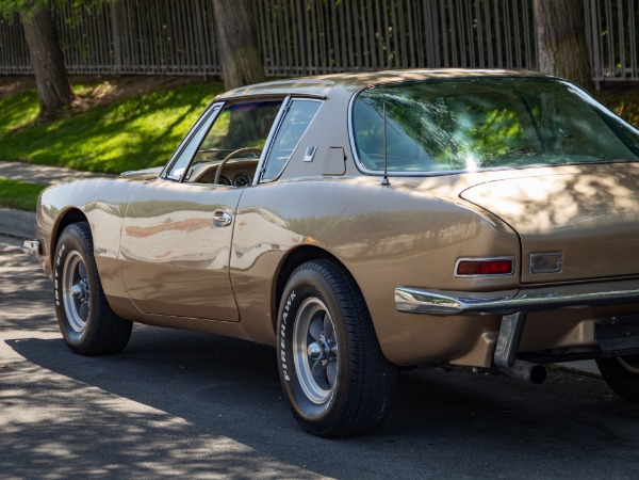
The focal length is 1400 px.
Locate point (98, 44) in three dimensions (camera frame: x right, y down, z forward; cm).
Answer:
(-428, -379, 2719)

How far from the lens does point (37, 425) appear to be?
6.75 metres

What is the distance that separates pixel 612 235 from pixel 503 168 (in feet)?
2.23

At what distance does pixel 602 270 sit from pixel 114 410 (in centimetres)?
266

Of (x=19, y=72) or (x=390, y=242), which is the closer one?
(x=390, y=242)

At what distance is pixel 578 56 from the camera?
11.7 meters

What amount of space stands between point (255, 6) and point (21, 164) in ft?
16.5

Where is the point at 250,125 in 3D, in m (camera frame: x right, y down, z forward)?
(-0.38, -0.63, 7.68)

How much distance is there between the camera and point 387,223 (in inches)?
233

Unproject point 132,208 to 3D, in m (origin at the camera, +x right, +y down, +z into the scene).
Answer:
(-1.05, -0.18, 7.86)

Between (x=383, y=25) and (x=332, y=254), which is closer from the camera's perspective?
(x=332, y=254)

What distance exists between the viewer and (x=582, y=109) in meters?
6.95

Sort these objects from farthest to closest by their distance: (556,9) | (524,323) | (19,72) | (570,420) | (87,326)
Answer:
(19,72) → (556,9) → (87,326) → (570,420) → (524,323)

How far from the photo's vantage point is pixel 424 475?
18.7ft

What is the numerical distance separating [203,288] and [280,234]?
85cm

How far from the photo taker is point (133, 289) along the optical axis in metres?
7.86

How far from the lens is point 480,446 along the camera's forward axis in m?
6.18

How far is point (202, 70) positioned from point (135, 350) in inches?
631

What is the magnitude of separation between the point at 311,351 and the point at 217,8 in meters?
11.2

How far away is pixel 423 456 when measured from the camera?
19.8 ft

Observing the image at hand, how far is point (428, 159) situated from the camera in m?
6.29

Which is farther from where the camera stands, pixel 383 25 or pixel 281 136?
pixel 383 25

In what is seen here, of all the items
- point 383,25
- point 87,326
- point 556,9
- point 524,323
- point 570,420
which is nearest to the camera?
point 524,323
